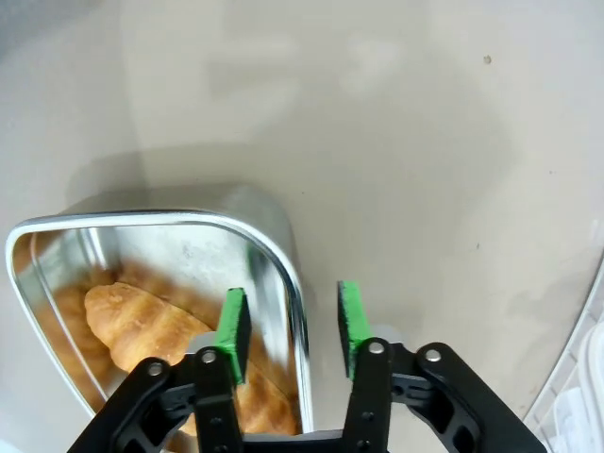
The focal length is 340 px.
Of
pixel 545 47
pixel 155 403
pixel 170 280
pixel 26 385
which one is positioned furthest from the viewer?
pixel 26 385

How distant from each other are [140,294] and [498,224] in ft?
0.593

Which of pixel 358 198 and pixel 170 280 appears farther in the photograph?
pixel 170 280

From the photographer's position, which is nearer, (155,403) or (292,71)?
(155,403)

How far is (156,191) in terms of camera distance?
144 millimetres

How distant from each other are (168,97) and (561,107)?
178 millimetres

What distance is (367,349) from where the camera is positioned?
0.101 metres

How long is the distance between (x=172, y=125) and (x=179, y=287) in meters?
0.080

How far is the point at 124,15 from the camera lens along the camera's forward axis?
0.113 m

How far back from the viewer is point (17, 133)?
0.134 metres

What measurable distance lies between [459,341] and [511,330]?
3.4 cm

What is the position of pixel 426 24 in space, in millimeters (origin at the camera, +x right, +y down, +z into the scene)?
(48, -83, 114)

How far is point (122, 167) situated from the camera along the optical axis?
5.53 inches

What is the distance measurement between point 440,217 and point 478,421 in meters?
0.093

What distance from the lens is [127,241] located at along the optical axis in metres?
0.156

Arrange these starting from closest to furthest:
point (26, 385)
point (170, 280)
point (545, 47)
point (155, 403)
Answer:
point (155, 403) → point (545, 47) → point (170, 280) → point (26, 385)

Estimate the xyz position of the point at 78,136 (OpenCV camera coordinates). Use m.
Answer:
(-0.109, -0.046, 0.135)

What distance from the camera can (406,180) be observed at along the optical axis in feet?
0.455

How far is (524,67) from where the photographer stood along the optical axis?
0.383 ft

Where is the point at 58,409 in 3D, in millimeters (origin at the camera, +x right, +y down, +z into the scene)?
(-236, 168, 234)

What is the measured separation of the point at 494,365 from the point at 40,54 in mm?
308

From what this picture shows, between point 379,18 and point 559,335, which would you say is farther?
point 559,335

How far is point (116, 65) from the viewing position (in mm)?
122
